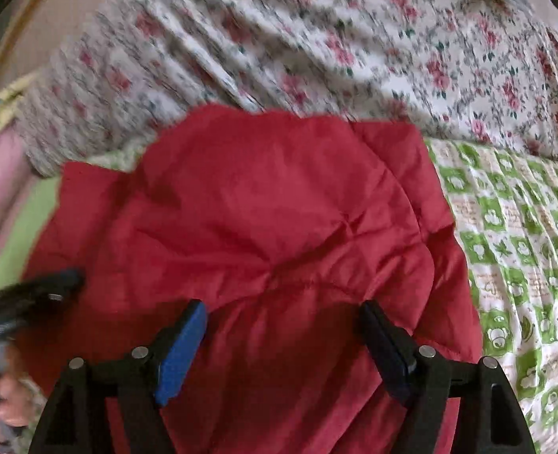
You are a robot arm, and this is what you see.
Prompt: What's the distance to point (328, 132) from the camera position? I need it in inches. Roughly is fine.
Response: 6

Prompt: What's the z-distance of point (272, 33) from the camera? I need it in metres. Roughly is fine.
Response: 0.24

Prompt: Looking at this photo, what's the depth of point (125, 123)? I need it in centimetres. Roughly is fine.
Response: 34

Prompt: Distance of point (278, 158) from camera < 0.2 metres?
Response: Yep

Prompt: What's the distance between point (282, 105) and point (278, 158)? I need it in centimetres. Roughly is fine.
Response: 21

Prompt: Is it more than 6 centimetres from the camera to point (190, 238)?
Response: Yep

